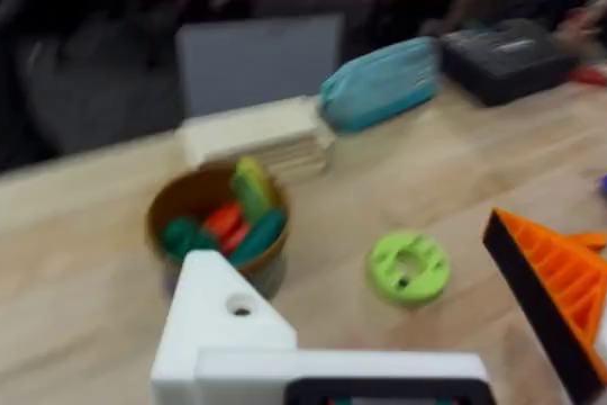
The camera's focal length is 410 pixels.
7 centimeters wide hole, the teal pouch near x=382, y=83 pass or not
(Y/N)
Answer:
N
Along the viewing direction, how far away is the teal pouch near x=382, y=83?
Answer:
63.7 centimeters
